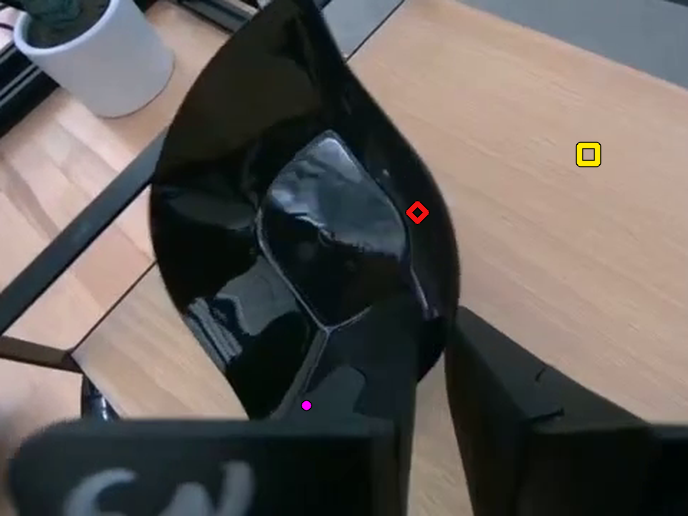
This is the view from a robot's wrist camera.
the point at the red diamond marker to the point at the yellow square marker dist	8 centimeters
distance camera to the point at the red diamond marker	11 centimeters
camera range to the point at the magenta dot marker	6 centimeters
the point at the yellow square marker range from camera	15 centimeters
